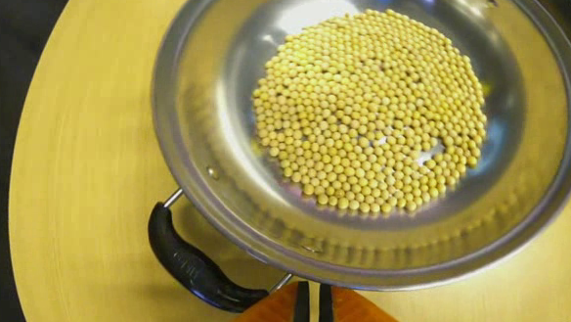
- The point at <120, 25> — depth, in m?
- 0.290 metres, roughly.
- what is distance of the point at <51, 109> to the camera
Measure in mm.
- Its depth is about 266 millimetres.
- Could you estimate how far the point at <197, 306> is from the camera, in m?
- 0.193 metres.
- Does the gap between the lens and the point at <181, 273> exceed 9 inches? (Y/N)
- N
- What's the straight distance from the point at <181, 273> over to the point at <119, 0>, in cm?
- Straight line: 37.0 centimetres.
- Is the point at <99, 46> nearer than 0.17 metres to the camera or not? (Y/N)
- N
